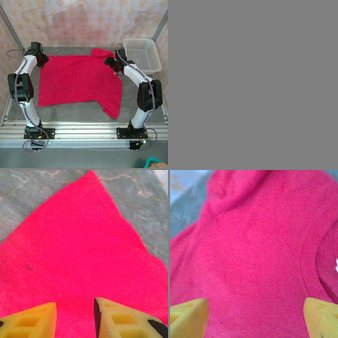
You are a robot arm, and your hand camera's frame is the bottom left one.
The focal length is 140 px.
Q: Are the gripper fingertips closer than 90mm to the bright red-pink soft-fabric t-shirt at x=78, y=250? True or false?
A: false
